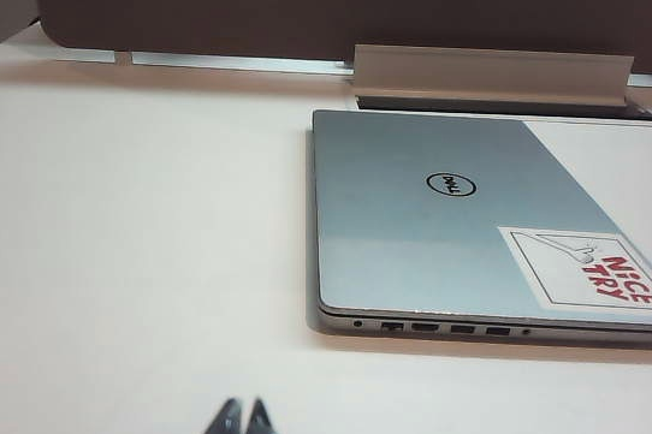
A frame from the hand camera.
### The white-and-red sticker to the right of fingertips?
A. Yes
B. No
A. Yes

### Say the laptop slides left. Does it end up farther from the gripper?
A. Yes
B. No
B. No

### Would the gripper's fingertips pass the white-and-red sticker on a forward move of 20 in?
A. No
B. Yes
B. Yes

